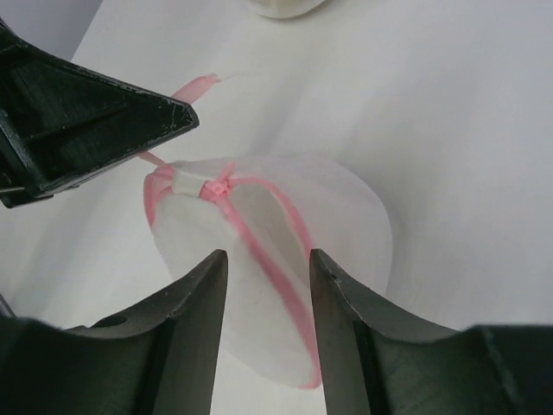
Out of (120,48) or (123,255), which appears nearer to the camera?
(123,255)

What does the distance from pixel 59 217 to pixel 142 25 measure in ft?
1.072

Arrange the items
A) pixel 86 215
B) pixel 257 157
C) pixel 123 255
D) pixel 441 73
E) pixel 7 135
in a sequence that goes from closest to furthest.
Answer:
pixel 7 135
pixel 441 73
pixel 257 157
pixel 123 255
pixel 86 215

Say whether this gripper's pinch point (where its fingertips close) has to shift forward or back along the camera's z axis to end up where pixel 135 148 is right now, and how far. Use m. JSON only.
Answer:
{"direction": "forward", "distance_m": 0.024}

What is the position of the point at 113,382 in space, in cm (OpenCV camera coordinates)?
(-2.6, 2.7, 5.3)

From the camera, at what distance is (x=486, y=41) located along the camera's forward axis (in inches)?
11.40

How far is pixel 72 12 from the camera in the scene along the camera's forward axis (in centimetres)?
64.2

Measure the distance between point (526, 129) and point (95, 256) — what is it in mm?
492

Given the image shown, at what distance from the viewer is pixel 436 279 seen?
0.861 ft

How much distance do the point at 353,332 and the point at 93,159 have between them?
152mm

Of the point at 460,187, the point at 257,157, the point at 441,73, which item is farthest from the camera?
the point at 257,157

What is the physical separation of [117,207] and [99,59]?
287mm

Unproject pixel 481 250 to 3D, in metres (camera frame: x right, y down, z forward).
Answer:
(0.155, 0.030, 0.254)

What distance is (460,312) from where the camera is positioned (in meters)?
0.250

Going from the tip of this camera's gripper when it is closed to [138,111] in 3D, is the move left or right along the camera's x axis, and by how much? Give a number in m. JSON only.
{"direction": "left", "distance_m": 0.067}

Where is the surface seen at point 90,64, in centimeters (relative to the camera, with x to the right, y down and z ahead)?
(-31.9, -25.0, 57.4)

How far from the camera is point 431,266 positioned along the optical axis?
26.6cm

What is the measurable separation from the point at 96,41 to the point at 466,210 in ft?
2.082

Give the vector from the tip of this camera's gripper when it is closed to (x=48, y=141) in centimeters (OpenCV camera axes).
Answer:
(-10.4, -5.3, 1.0)

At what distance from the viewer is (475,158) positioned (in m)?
0.271

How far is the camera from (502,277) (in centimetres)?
24.4

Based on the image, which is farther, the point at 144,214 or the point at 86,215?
the point at 86,215

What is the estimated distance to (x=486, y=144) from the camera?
0.270 m

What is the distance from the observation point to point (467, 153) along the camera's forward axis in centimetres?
27.5

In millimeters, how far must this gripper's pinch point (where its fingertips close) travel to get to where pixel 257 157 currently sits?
232

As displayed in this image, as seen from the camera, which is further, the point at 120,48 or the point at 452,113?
the point at 120,48

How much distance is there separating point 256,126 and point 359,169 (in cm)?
13.3
